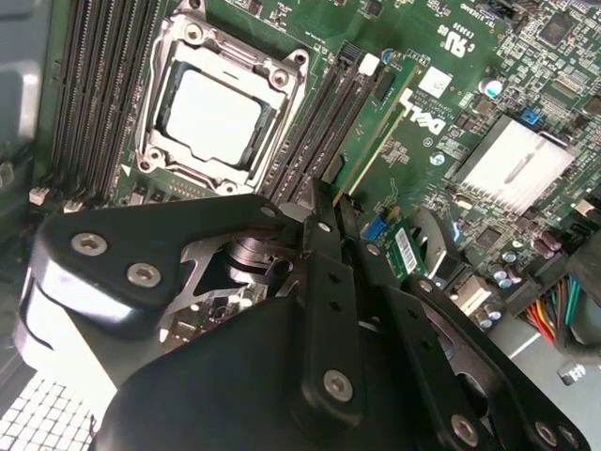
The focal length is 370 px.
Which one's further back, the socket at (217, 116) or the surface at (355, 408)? The socket at (217, 116)
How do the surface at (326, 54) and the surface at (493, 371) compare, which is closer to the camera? The surface at (493, 371)
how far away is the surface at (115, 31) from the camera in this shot 18.2 centimeters
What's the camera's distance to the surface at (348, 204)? 15.8 centimeters
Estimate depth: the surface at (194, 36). 17.9 centimeters
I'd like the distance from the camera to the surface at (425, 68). 18.7 centimeters
